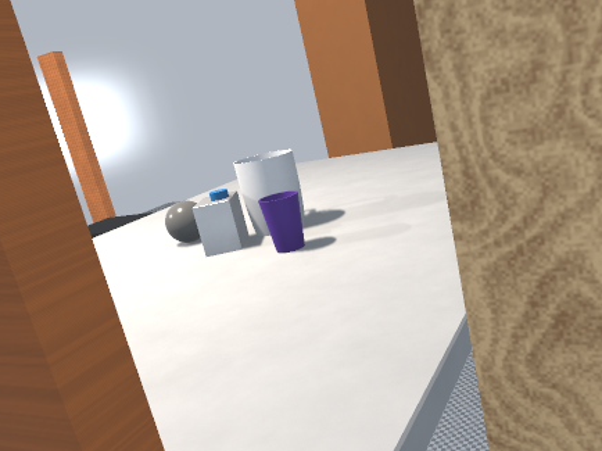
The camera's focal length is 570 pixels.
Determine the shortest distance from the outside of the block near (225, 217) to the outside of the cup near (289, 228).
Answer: Roughly 61 mm.
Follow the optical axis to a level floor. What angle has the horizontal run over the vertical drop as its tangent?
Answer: Roughly 77 deg.
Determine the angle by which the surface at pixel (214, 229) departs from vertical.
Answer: Roughly 0 deg.
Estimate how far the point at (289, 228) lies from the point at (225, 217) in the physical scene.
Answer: Roughly 115 mm.
